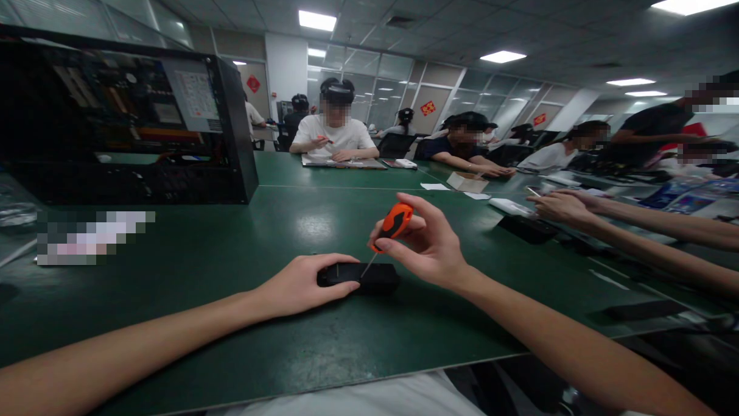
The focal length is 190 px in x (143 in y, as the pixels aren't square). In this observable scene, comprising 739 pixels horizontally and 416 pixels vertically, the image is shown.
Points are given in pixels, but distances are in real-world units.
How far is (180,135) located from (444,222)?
0.665 metres

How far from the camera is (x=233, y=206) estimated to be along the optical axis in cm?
45.4

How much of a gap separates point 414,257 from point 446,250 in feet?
0.105

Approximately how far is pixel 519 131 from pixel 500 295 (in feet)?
12.636

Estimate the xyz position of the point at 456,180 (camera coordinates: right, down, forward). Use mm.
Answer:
(354, -152, 865)

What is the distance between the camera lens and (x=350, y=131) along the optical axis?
1220 mm

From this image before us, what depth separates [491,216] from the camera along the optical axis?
2.201 feet

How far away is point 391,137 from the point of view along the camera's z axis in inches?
106.33

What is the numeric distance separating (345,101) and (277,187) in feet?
2.675

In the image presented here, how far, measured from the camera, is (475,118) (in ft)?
4.479

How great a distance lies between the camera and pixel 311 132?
1146 mm

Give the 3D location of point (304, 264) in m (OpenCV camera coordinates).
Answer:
(-0.087, 0.100, 0.240)

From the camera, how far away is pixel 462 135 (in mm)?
1407

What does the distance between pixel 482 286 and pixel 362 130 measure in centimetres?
126.9

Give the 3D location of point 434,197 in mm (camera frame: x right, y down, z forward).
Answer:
(226, -50, 732)

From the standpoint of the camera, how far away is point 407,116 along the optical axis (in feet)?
8.091

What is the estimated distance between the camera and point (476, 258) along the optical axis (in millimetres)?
458

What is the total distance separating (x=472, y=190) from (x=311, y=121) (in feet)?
3.298
